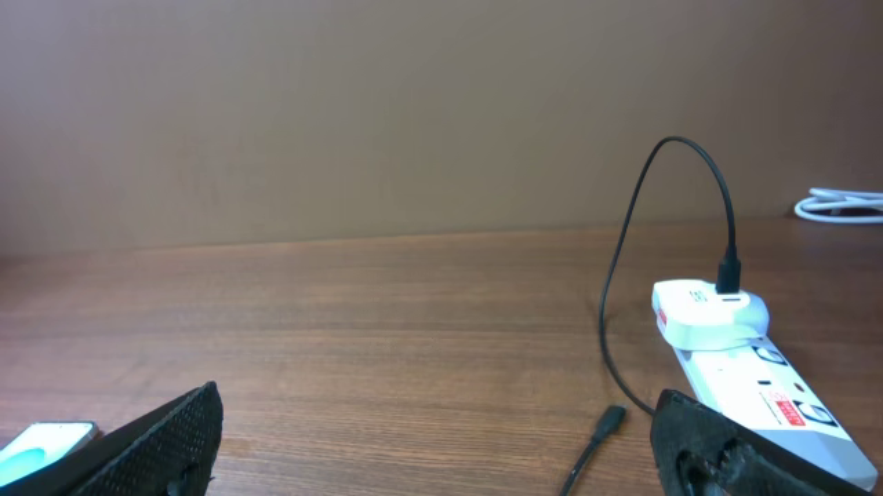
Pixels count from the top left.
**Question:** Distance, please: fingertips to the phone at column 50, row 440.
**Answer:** approx. 428 millimeters

